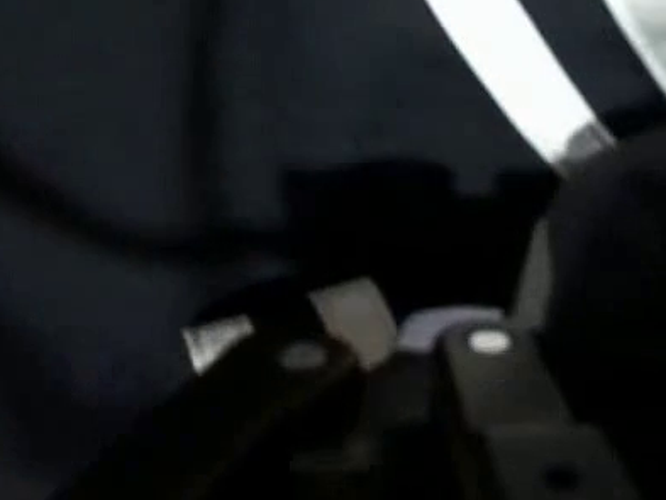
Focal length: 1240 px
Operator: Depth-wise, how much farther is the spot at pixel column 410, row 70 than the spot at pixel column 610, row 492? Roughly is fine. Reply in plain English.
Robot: Taking the spot at pixel column 610, row 492 as the reference, the spot at pixel column 410, row 70 is farther away by 0.05 meters.
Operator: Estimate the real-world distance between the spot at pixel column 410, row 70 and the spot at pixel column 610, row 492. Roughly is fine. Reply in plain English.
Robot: Straight-line distance, the spot at pixel column 410, row 70 to the spot at pixel column 610, row 492: 0.07 meters.
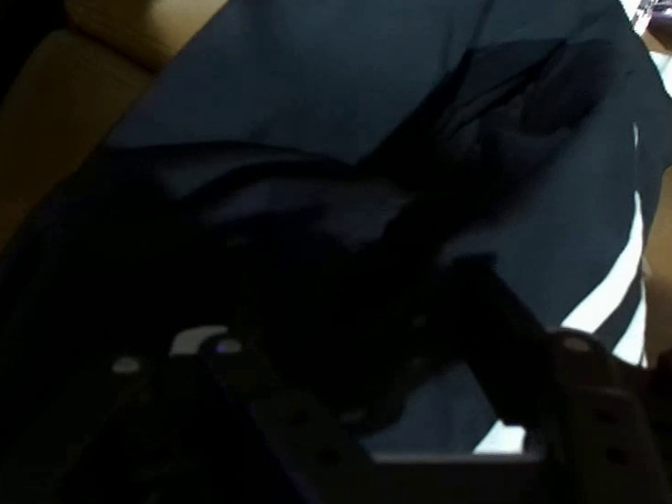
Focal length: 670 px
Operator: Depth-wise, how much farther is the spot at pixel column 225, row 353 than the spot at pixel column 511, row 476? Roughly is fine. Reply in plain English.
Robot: Taking the spot at pixel column 511, row 476 as the reference, the spot at pixel column 225, row 353 is farther away by 0.02 meters.
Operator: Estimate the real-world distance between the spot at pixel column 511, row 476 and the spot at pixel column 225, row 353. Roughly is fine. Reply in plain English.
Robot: Straight-line distance, the spot at pixel column 511, row 476 to the spot at pixel column 225, row 353: 0.05 meters.
